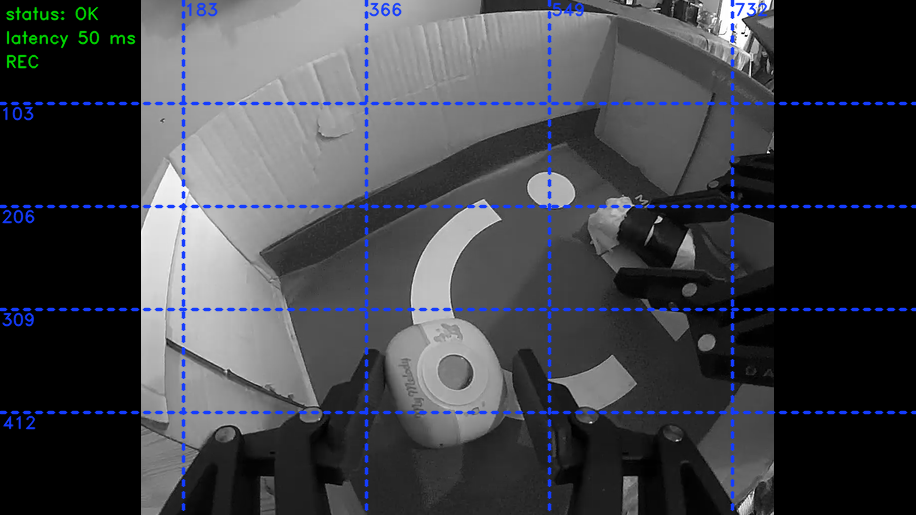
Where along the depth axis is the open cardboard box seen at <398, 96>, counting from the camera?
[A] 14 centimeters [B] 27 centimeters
A
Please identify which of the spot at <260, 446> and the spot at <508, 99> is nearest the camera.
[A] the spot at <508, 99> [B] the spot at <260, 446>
B
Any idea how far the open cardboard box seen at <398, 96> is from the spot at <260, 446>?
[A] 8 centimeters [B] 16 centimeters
B
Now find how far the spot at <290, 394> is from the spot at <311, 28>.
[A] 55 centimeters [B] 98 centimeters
A
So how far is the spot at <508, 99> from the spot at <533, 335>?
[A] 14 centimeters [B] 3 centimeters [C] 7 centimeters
A
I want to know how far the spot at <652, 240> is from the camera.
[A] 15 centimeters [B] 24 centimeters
A
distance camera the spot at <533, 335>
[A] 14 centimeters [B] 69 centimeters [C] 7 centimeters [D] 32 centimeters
A
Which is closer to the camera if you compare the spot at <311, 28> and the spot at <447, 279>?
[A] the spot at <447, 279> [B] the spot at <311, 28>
A
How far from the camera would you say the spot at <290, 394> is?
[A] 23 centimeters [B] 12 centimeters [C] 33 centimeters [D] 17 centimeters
B
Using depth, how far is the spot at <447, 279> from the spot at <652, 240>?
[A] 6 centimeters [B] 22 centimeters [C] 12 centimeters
C
